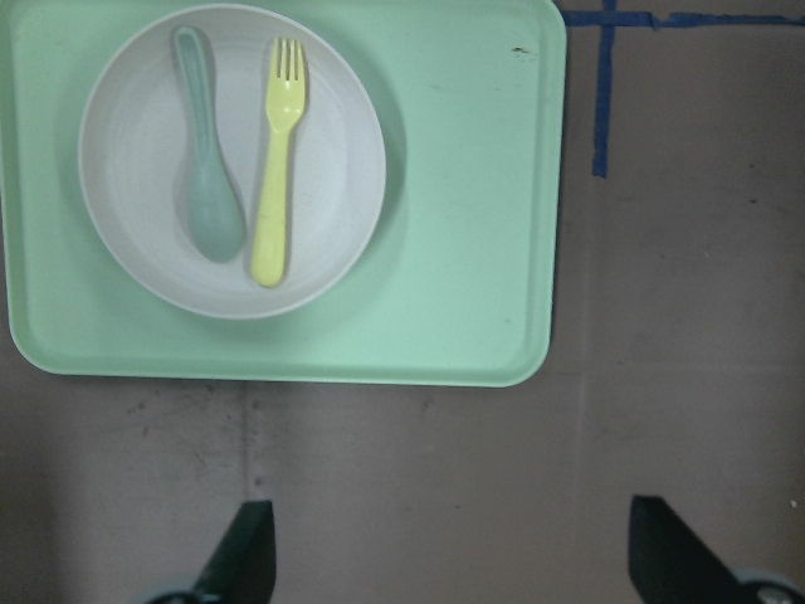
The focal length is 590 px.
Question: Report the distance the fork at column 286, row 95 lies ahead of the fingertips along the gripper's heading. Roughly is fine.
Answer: 24 cm

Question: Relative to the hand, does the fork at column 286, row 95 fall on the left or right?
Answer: Left

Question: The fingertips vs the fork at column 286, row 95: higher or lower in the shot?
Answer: Lower

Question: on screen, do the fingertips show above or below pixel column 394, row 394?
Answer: Below

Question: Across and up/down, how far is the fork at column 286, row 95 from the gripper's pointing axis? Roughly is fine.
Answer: Left 9 cm / up 17 cm

